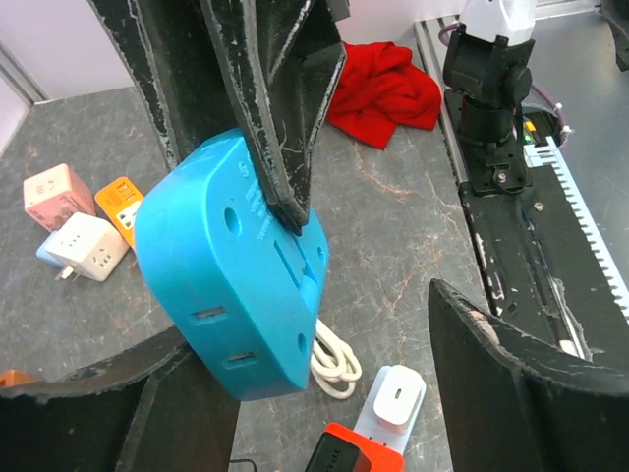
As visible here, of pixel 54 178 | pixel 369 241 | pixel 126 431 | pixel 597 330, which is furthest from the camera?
pixel 54 178

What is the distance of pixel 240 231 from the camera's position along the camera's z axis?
88 mm

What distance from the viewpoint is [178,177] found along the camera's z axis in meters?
0.09

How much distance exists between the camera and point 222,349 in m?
0.09

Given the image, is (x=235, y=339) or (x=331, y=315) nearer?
(x=235, y=339)

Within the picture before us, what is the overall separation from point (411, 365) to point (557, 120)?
1.248 feet

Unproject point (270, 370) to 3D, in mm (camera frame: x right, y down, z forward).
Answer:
(-9, 28, 91)

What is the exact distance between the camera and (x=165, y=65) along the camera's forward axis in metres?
0.11

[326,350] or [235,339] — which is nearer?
[235,339]

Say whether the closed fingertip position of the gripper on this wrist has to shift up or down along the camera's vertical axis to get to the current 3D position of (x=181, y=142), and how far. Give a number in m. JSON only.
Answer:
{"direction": "up", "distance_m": 0.043}

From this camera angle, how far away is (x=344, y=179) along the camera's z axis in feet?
1.81

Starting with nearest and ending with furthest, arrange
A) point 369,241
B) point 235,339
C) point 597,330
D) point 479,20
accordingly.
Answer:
point 235,339 < point 597,330 < point 479,20 < point 369,241

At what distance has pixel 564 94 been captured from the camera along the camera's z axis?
56.0 centimetres

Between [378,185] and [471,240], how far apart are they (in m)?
0.14

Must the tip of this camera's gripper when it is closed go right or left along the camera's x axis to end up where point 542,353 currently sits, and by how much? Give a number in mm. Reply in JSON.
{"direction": "right", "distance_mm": 36}

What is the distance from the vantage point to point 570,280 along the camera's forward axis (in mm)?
406

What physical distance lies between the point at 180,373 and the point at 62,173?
23.13 inches

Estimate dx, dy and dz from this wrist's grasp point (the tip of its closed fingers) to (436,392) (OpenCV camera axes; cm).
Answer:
(10.2, 12.3, 22.9)

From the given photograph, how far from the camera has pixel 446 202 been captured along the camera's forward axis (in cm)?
49.8

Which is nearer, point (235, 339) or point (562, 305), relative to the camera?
point (235, 339)

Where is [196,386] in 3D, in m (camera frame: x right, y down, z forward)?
(-0.025, 0.032, 0.093)

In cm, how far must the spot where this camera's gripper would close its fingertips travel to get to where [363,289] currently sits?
31.0

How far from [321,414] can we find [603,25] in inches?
27.80

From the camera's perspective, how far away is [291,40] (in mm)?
122

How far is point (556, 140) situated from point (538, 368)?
541 millimetres

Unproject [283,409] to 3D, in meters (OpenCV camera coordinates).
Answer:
(-0.028, 0.162, 0.399)
